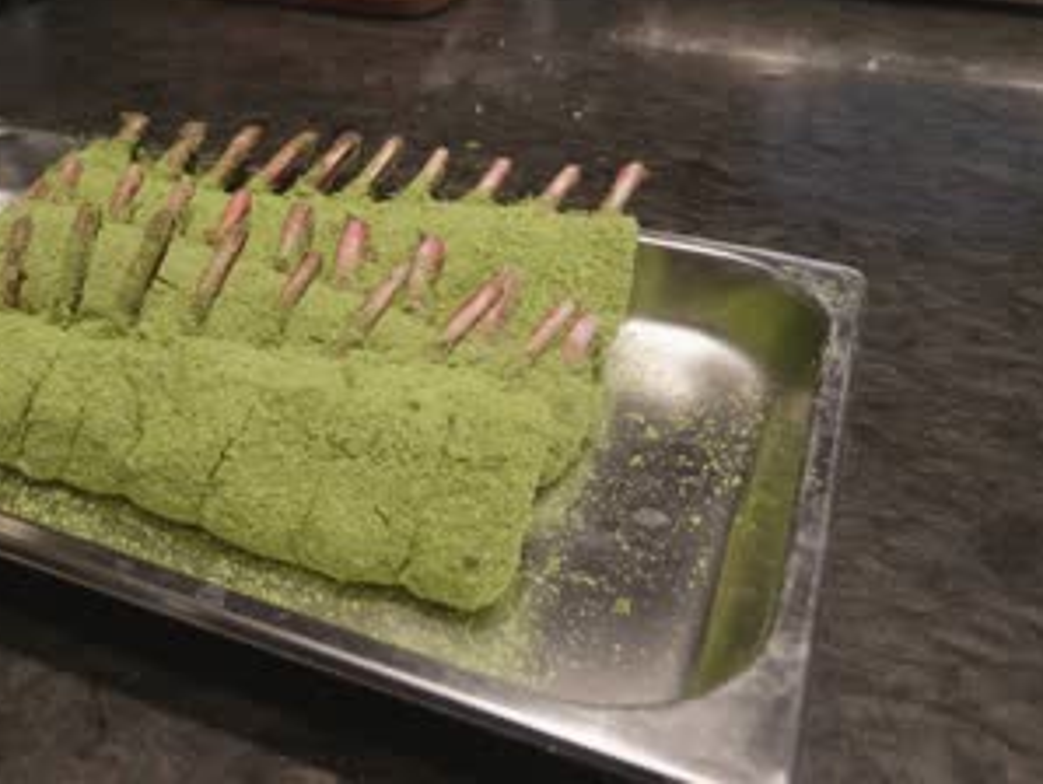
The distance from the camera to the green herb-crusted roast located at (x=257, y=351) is 527 millimeters.
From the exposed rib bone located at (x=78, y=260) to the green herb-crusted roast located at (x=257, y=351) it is 98 millimeters.
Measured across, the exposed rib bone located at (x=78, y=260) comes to 13 millimeters.
